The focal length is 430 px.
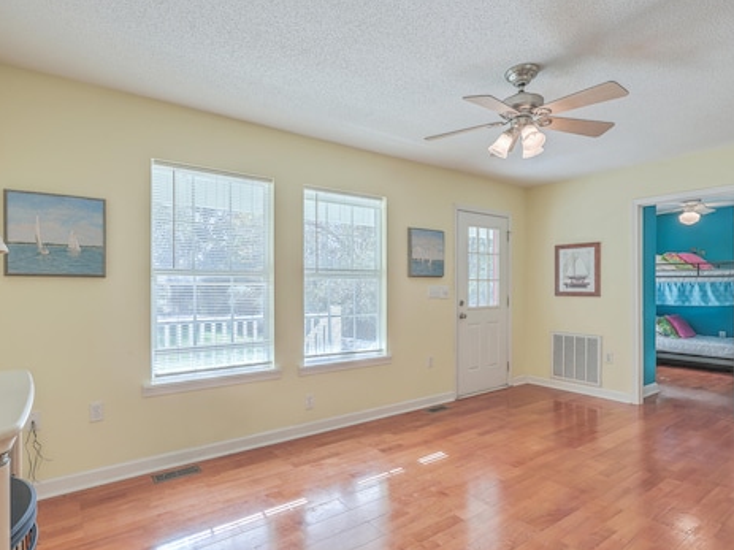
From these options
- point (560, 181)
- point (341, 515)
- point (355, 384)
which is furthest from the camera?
point (560, 181)

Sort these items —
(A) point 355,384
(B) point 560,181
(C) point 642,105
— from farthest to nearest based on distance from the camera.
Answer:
1. (B) point 560,181
2. (A) point 355,384
3. (C) point 642,105

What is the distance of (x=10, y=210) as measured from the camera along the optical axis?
2300 mm

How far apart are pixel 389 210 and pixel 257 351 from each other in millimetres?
1812

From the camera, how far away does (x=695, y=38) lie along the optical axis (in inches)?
90.4

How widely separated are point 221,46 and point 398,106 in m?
1.26

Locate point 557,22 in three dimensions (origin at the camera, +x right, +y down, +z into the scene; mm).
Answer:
(874, -1165, 2121)

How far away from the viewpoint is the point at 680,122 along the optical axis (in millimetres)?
3428

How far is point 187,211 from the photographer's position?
295cm

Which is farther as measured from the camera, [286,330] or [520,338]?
[520,338]

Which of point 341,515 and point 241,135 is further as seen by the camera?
point 241,135

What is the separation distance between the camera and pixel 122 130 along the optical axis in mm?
2705

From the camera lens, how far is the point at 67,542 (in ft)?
6.34

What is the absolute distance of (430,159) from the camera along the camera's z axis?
14.1 ft

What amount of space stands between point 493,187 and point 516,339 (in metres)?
1.85

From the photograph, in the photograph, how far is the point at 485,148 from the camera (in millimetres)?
3957

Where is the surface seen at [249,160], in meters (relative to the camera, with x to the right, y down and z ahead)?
(-0.89, -0.85, 3.24)

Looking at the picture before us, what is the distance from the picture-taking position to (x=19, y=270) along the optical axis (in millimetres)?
2308

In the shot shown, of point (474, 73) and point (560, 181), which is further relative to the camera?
point (560, 181)

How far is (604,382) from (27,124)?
5443 millimetres

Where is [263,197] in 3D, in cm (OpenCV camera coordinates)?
(-80, -59, 332)

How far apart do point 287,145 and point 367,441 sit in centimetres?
243

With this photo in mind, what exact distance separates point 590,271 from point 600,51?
3.05 meters
